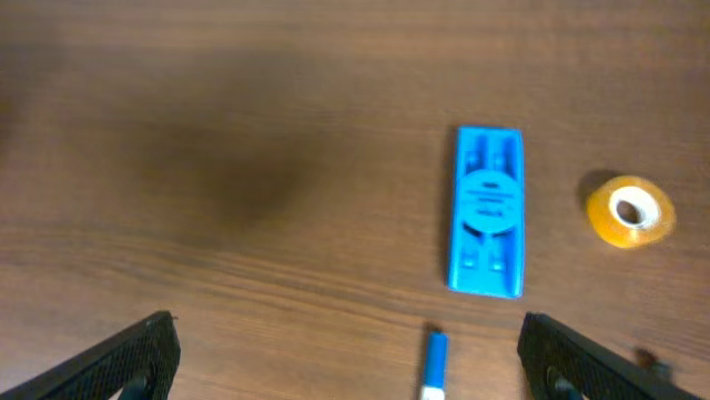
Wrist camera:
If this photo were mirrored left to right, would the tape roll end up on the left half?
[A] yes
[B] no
[A]
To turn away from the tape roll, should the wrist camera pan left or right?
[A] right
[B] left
[B]
